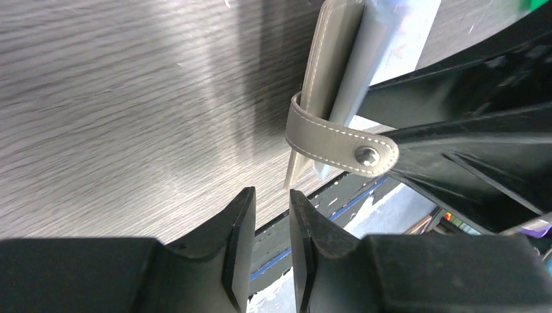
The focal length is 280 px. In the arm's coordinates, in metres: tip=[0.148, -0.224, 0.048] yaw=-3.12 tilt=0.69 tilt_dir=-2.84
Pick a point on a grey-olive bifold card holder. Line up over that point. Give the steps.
Grey-olive bifold card holder: pixel (357, 151)
Going straight down, the gripper lands at: (232, 156)
Offset right in the picture ≈ 0.024 m
Offset up in the picture ≈ 0.035 m
Picture right, in the arm's axes = (cos(yaw), sin(yaw)) = (cos(-3.12), sin(-3.12)) = (-1.000, -0.022)
Picture up, in the arm's axes = (-sin(yaw), cos(yaw)) = (0.022, -1.000)
Move = offset right * picture right + offset up * picture up = 0.024 * (-1.000, -0.022) + 0.035 * (0.022, -1.000) = (-0.023, -0.036) m
Goal = tip + move = (0.148, -0.224) + (-0.023, -0.036) = (0.125, -0.260) m
Distance to move = sqrt((-0.023)^2 + (-0.036)^2) = 0.043 m
Lined up already (within 0.02 m)? 0.043 >= 0.02, so no
